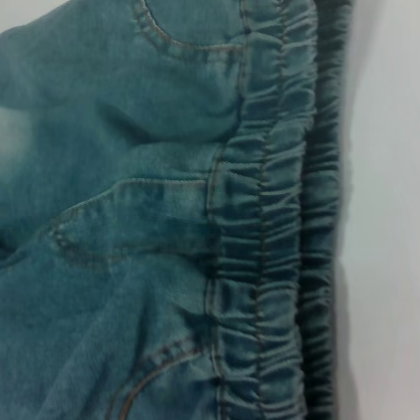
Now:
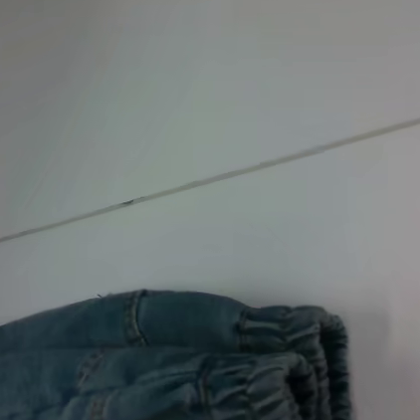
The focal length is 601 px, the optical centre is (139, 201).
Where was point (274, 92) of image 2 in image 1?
out of view
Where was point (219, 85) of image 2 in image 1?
out of view
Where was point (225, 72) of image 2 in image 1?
out of view
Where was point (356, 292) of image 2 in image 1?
out of view
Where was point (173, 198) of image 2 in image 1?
out of view
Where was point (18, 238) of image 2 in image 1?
out of view
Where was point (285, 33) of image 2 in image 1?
out of view
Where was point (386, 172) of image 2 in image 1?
out of view
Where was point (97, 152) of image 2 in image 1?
out of view
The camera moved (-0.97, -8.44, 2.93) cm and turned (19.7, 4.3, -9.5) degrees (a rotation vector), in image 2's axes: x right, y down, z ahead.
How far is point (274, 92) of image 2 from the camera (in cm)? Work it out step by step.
Match in image 1: out of view, so can't triangulate
Depth by eye ≈ 43.5 cm
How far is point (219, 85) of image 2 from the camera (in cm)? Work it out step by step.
Match in image 1: out of view, so can't triangulate
Depth by eye ≈ 47.7 cm
